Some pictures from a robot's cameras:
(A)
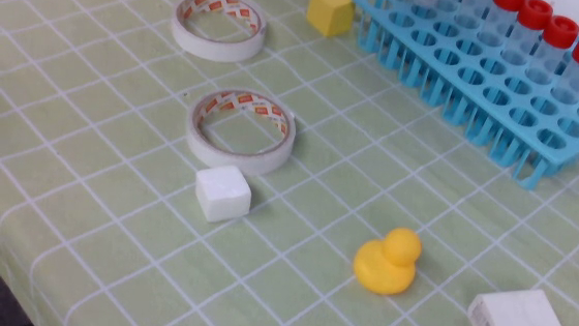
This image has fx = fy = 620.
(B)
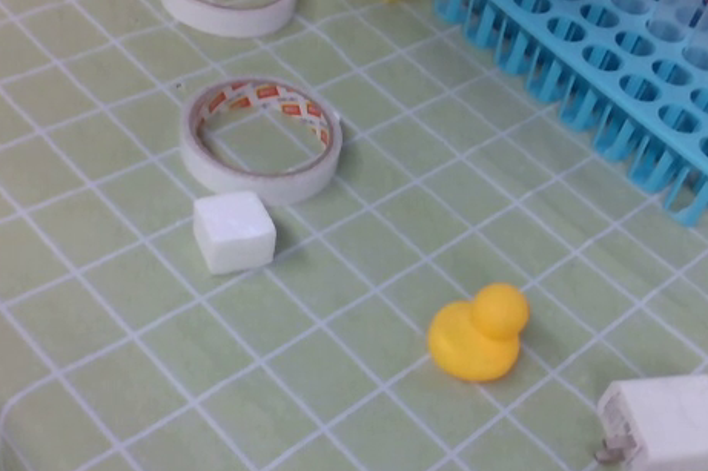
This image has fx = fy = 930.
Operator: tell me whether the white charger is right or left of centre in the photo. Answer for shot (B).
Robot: right
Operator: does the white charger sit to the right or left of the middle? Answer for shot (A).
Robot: right
